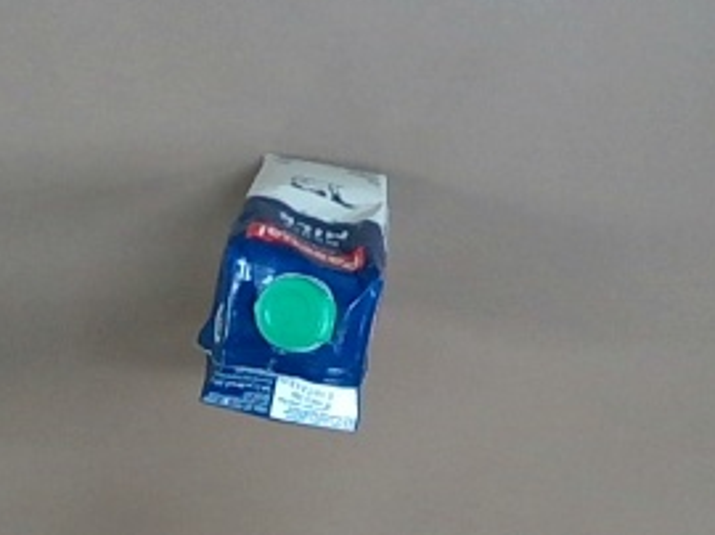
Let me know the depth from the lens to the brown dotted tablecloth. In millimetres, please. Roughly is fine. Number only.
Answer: Can't see any brown dotted tablecloth
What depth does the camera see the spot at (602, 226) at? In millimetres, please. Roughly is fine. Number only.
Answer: 638
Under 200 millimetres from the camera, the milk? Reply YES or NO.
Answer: NO
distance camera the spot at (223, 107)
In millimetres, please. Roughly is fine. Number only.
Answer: 616
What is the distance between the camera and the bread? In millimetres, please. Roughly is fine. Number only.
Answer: No bread visible
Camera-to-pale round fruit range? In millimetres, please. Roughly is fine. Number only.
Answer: Not in frame
